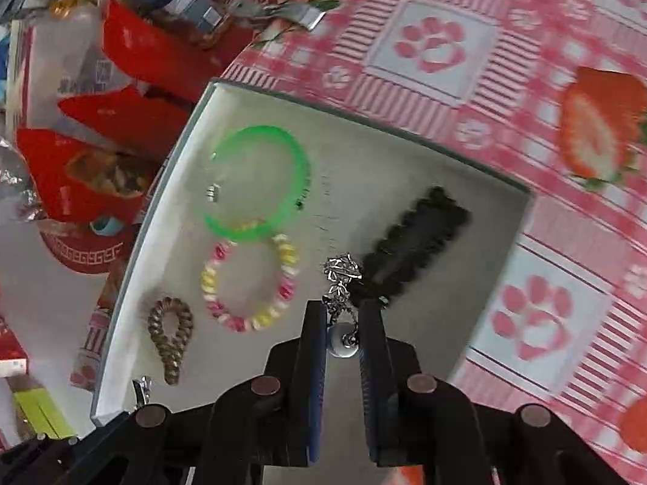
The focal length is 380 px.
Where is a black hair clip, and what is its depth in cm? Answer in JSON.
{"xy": [425, 230], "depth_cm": 19.5}
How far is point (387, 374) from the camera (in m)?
0.080
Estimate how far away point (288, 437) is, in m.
0.064
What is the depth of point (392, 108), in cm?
22.3
